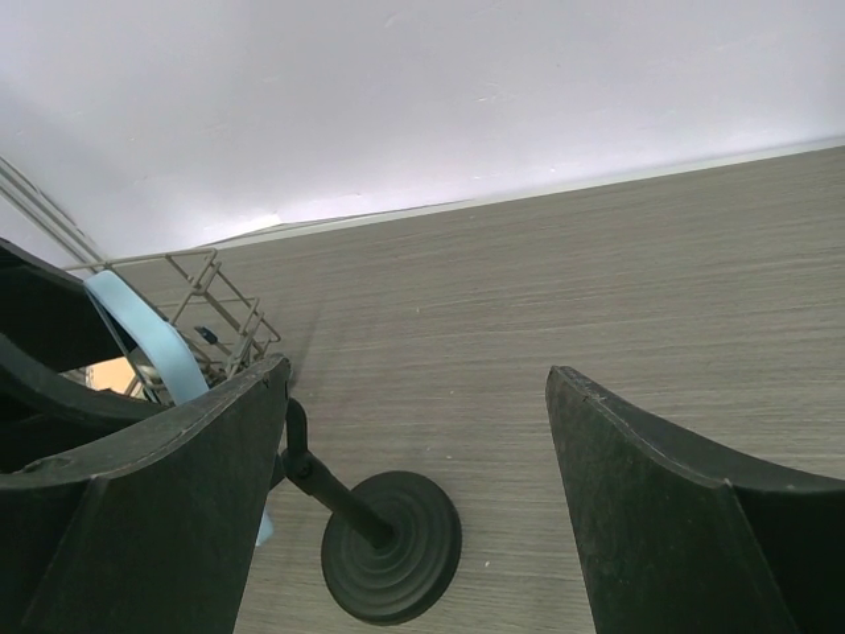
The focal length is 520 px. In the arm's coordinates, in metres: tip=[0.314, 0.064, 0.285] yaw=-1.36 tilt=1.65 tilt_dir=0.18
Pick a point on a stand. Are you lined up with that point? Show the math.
Stand: pixel (391, 538)
Spot straight below the gripper: (565, 622)
Gap right in the picture: about -0.115 m
Gap up in the picture: about 0.063 m
Picture right, in the arm's axes = (cos(yaw), sin(yaw)) = (cos(-1.36), sin(-1.36)) = (0.209, -0.978)
Picture up, in the arm's axes = (-sin(yaw), cos(yaw)) = (0.978, 0.209)
Move = gap right * picture right + gap up * picture up = -0.115 * (0.209, -0.978) + 0.063 * (0.978, 0.209) = (0.038, 0.126) m
Target = tip + move = (0.314, 0.064) + (0.038, 0.126) = (0.352, 0.190) m
Length of the move = sqrt(0.038^2 + 0.126^2) = 0.132 m
Lined up (within 0.02 m)? 0.132 >= 0.02, so no
